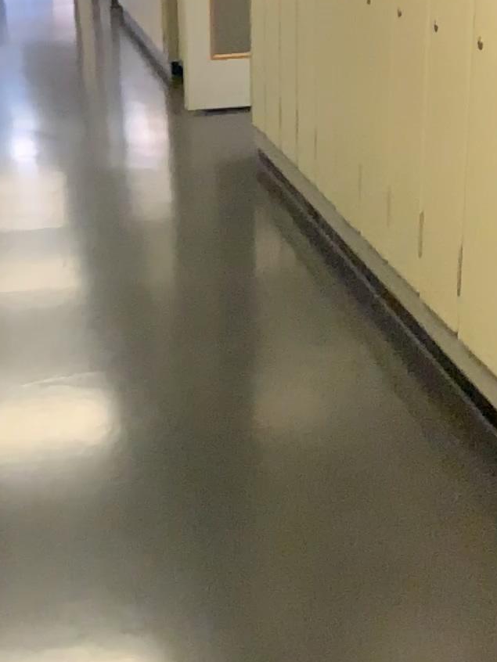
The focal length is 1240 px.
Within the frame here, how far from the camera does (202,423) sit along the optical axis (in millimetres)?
3366

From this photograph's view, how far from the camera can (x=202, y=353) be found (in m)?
3.83

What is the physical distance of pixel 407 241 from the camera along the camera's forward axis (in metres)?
3.74

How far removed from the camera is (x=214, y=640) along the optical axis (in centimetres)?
244

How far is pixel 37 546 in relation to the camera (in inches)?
109

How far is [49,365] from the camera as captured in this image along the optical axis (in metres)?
3.75

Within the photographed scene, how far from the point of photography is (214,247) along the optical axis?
15.6ft

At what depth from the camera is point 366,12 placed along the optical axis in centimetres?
395

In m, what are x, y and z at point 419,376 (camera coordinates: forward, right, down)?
(3.66, 0.49, 0.13)

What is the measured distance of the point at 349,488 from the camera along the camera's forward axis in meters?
3.04
